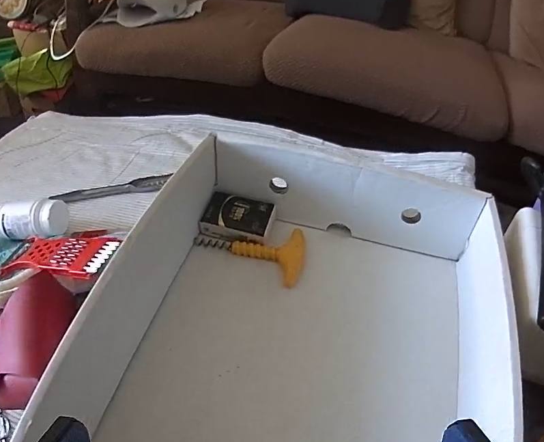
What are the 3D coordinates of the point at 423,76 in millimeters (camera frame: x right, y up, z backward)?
(362, 363, -942)

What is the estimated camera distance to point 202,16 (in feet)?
3.77

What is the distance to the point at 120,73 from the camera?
3.746ft

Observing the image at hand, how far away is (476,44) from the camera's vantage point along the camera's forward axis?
3.904 feet

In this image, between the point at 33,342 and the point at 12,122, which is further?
the point at 12,122

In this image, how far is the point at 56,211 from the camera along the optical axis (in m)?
0.44

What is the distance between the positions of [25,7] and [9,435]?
5.818 feet

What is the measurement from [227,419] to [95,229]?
289 millimetres

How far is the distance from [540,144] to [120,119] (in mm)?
947

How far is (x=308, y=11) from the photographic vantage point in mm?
1211

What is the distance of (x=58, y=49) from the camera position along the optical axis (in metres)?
1.22

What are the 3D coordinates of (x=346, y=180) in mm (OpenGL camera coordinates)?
(76, 43, -431)

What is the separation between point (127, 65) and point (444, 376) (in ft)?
3.65

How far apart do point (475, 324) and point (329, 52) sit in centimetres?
81.3

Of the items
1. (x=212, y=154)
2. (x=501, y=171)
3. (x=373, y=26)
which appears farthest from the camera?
(x=373, y=26)

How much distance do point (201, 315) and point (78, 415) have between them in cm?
15.6

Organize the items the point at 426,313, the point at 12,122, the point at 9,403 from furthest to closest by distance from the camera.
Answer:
the point at 12,122 > the point at 426,313 > the point at 9,403

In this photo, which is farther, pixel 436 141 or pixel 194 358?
pixel 436 141

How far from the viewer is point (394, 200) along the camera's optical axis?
1.410 ft

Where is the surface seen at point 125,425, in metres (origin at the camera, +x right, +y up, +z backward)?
(-0.121, -0.163, -0.300)

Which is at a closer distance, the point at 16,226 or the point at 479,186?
the point at 16,226

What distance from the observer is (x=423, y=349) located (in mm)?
371

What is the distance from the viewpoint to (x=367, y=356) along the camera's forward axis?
14.34 inches
